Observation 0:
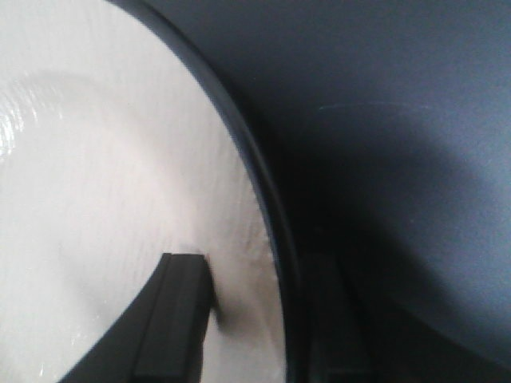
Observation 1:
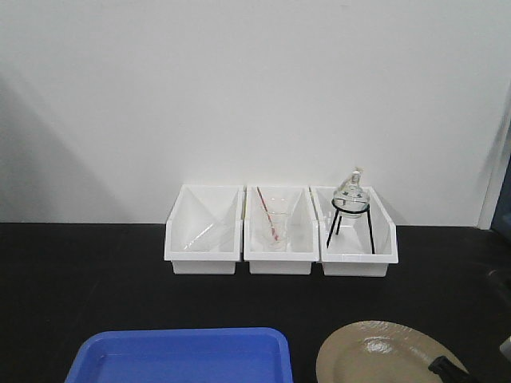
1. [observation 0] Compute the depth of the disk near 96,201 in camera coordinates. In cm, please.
~13.9 centimeters
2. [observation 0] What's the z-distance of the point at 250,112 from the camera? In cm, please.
~14.2 centimeters
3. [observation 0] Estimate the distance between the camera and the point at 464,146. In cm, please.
~11.0 centimeters
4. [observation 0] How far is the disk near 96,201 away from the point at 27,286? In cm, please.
~5.8 centimeters
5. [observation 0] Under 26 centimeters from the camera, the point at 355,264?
yep
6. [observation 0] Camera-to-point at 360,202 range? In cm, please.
~12.1 centimeters
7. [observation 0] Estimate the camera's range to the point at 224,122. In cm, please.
~10.1 centimeters
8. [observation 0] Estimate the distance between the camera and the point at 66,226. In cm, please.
~14.7 centimeters
